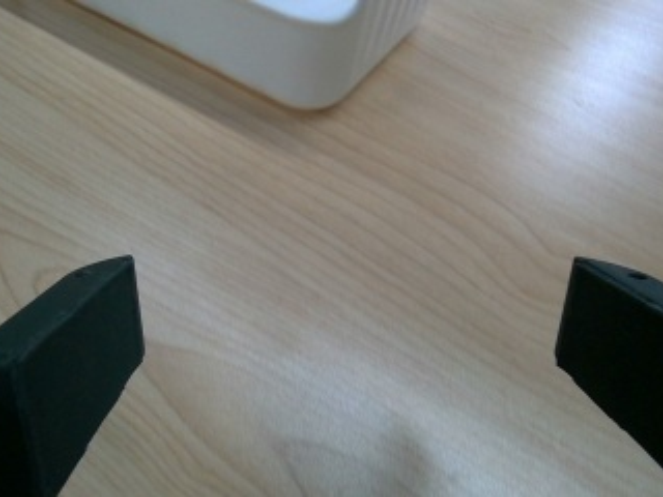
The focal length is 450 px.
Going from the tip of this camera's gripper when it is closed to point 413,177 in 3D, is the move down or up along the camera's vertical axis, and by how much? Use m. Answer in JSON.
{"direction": "up", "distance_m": 0.037}

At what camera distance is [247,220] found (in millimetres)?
171

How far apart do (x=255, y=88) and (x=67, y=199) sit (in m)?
0.09

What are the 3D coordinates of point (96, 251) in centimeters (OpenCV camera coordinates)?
(-8.3, 0.1, 15.4)

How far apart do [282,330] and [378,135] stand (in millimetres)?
106

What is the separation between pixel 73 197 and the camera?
0.545 ft

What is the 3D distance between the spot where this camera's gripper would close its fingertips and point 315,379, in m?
0.04

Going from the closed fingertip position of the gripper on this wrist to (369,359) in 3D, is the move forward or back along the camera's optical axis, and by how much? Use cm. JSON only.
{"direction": "forward", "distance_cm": 3.4}

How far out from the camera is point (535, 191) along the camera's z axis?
0.20m

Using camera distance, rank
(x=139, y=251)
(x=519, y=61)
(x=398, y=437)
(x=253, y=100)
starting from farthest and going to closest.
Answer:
(x=519, y=61)
(x=253, y=100)
(x=139, y=251)
(x=398, y=437)

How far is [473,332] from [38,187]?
0.17m

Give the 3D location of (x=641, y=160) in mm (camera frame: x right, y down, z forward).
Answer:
(149, -42, 224)

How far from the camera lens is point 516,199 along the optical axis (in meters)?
0.20

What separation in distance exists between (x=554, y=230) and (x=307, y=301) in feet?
0.35

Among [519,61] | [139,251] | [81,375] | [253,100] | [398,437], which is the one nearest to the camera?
[81,375]

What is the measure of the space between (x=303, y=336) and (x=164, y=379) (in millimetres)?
45

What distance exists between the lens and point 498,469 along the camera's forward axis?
133mm

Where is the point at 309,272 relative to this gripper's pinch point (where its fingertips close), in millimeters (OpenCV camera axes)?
(-11, 2, 49)

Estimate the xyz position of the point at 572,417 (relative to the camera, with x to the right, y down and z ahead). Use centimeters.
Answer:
(7.6, 5.3, 14.5)

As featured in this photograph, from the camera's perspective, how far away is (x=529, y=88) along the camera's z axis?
0.810 ft

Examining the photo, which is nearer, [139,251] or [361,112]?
[139,251]

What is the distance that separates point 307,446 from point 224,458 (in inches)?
0.92

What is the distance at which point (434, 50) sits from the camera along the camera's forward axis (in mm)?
256

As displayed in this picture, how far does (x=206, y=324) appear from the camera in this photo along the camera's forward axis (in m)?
0.14

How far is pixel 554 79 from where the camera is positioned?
25.5 cm

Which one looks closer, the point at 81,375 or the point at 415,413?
the point at 81,375

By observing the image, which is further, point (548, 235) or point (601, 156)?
point (601, 156)
